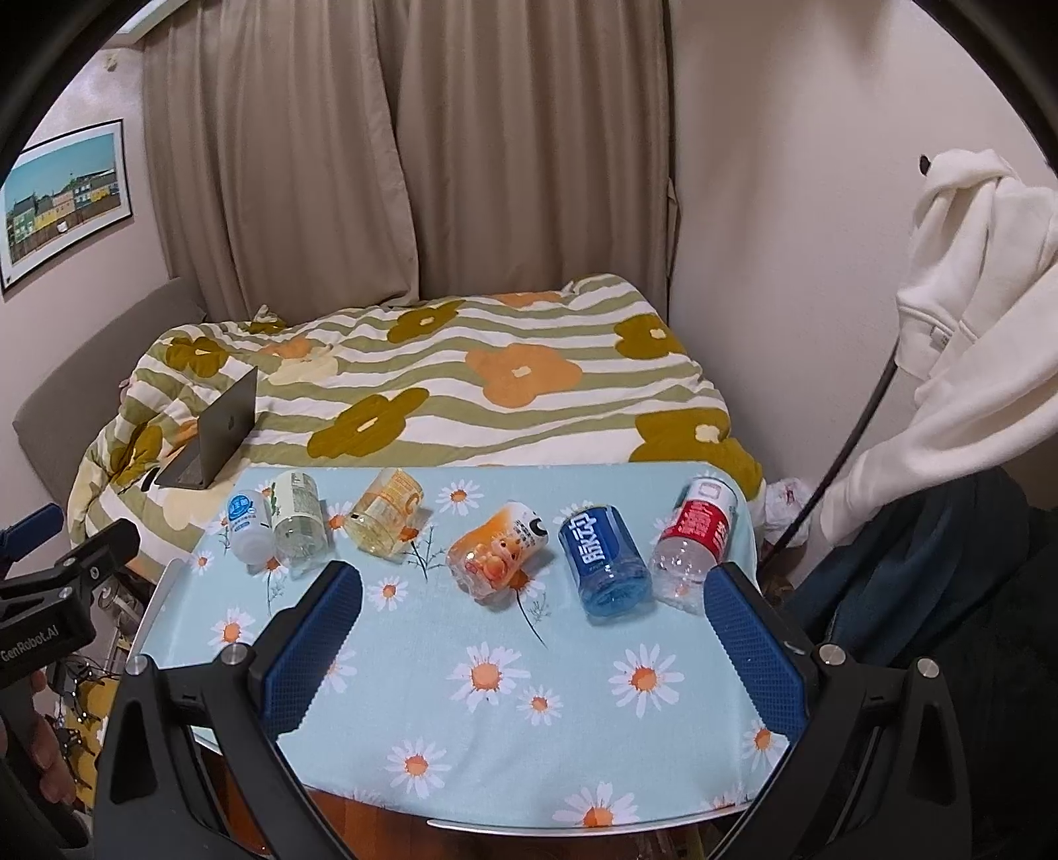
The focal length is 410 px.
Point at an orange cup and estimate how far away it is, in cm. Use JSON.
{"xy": [496, 552], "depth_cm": 34.9}
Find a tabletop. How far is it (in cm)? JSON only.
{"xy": [595, 694], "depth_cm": 29.3}
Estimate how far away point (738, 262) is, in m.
0.921
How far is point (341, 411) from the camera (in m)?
0.966
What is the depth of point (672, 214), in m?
1.232
